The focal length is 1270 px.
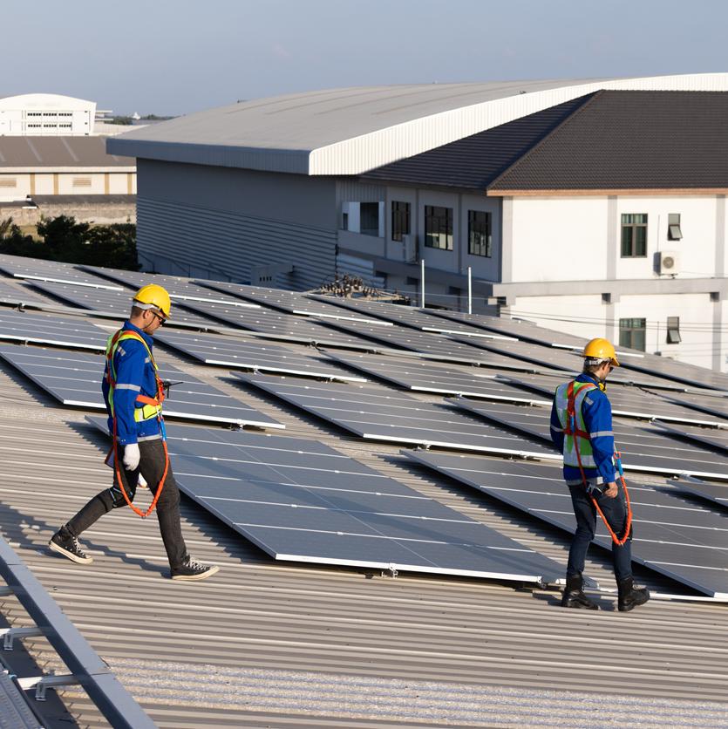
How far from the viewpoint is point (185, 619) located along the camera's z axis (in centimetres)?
795

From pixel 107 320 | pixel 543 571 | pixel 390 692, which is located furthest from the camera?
pixel 107 320

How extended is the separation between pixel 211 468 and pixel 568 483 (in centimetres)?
318

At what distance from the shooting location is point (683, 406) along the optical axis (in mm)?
22109

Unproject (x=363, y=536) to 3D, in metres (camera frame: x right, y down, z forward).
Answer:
(-0.01, 1.36, 10.01)

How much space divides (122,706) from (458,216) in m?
41.5

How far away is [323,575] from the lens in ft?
31.0

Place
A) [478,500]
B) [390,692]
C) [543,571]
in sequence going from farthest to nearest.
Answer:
[478,500] > [543,571] > [390,692]

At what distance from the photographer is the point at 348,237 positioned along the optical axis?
52.8 meters

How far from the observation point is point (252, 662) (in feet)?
23.9

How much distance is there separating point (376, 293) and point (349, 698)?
129 feet

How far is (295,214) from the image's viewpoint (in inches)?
2224

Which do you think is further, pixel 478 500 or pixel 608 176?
pixel 608 176

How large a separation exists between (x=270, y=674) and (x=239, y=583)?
180cm

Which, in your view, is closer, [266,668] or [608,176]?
[266,668]

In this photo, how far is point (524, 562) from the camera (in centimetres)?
1038

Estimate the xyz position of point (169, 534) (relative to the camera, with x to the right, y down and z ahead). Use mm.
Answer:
(-1338, 1173, 8750)

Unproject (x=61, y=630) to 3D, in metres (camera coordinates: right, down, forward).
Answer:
(-1.42, 1.25, 5.95)

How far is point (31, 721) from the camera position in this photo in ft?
17.0

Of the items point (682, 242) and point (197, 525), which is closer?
point (197, 525)

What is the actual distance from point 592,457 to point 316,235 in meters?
45.4

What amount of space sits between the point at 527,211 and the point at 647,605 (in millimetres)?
34061

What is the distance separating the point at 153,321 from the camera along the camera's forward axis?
880 cm
